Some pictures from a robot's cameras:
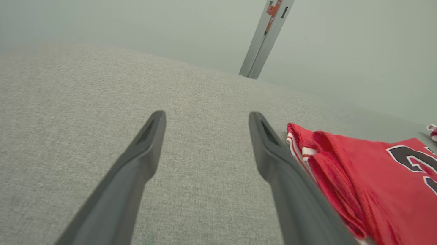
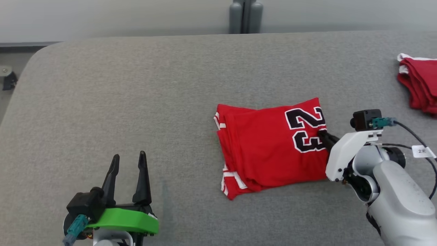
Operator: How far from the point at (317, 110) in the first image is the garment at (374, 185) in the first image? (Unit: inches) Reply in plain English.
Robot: Straight-line distance, the garment at (374, 185) in the first image to the point at (317, 110) in the first image: 7.8 inches.
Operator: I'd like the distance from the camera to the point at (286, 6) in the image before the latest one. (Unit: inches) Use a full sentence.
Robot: The photo places the point at (286, 6) in the image before the latest one at a depth of 24.5 inches.
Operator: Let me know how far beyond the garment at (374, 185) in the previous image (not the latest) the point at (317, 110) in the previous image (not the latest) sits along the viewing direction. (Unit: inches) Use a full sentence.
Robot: Along the viewing axis, the point at (317, 110) in the previous image (not the latest) lies beyond the garment at (374, 185) in the previous image (not the latest) by 6.9 inches.
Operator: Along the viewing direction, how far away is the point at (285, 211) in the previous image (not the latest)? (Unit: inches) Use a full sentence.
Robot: The range from the camera to the point at (285, 211) in the previous image (not the latest) is 2.8 inches.
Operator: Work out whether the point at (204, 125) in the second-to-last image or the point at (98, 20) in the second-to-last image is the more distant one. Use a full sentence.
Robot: As for the point at (204, 125) in the second-to-last image and the point at (98, 20) in the second-to-last image, the farther away is the point at (98, 20) in the second-to-last image.
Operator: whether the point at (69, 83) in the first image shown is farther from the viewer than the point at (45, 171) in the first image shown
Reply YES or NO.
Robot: YES.
